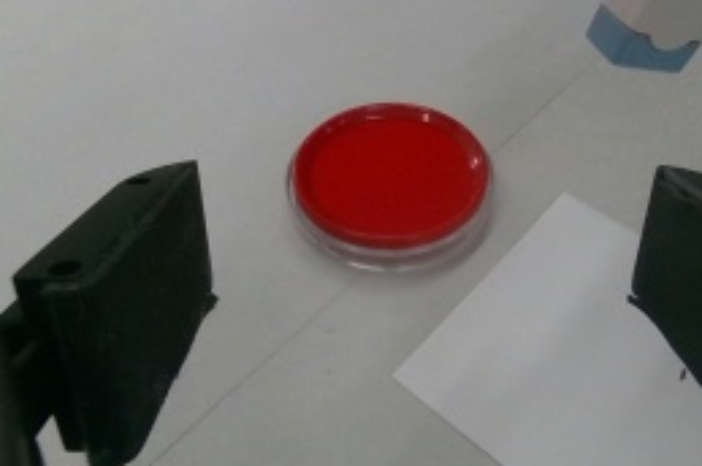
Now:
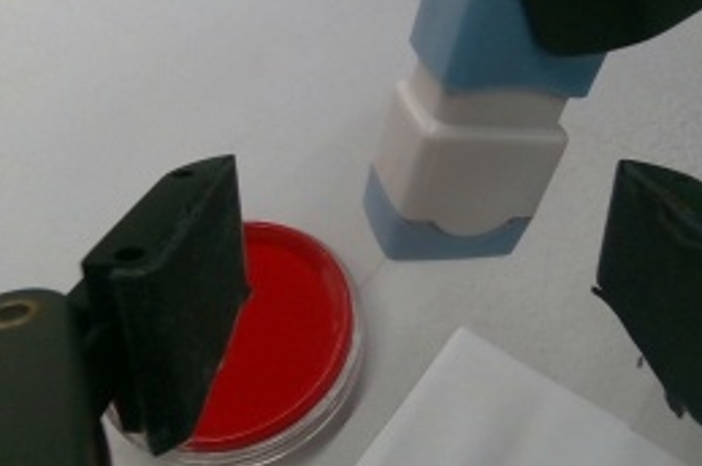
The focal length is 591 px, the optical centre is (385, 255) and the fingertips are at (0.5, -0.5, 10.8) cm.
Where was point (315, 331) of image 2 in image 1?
[455, 180]
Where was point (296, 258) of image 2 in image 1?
[434, 133]
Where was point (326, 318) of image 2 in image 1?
[465, 173]
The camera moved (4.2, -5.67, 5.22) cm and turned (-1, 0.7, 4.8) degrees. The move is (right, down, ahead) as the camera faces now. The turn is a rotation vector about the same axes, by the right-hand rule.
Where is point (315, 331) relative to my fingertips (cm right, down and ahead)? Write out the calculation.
Match in image 1: (455, 180)
Lens distortion: small
Without the rotation = (455, 180) rotated by (1, -0.7, -4.8) degrees = (441, 164)
Disparity in y = 164 − 331 = -167 px
Pixels from centre = 164 − 255 = -91 px
Depth = (focal length × move down − pixels from centre × move ahead) ÷ disparity = (591 × (-5.67) − (-91) × 5.22) ÷ (-167) = (-3350.97 − (-475.02)) ÷ (-167) = -2875.95 ÷ (-167) = 17.2 cm
Right of the camera = (x − centre x) × depth ÷ focal length = (315 − 385) × 17.2 ÷ 591 = -2.0 cm
Down from the camera = (y − centre y) × depth ÷ focal length = (331 − 255) × 17.2 ÷ 591 = 2.2 cm
From the fingertips = (right, down, depth) − fingertips = (-2.0, 2.2, 17.2) − (0.5, -0.5, 10.8) = (-2.5, 2.7, 6.4) cm
If I closed now, would that point be between the fingertips? no
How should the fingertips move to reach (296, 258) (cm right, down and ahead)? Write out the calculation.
Match in image 1: (434, 133)
Lens distortion: small
Without the rotation = (434, 133) rotated by (1, -0.7, -4.8) degrees = (416, 119)
Disparity in y = 119 − 258 = -139 px
Pixels from centre = 119 − 255 = -136 px
Depth = (focal length × move down − pixels from centre × move ahead) ÷ disparity = (591 × (-5.67) − (-136) × 5.22) ÷ (-139) = (-3350.97 − (-709.92)) ÷ (-139) = -2641.05 ÷ (-139) = 19.0 cm
Right of the camera = (x − centre x) × depth ÷ focal length = (296 − 385) × 19.0 ÷ 591 = -2.9 cm
Down from the camera = (y − centre y) × depth ÷ focal length = (258 − 255) × 19.0 ÷ 591 = 0.1 cm
From the fingertips = (right, down, depth) − fingertips = (-2.9, 0.1, 19.0) − (0.5, -0.5, 10.8) = (-3.4, 0.6, 8.2) cm
If I closed now, would that point be between the fingertips? no
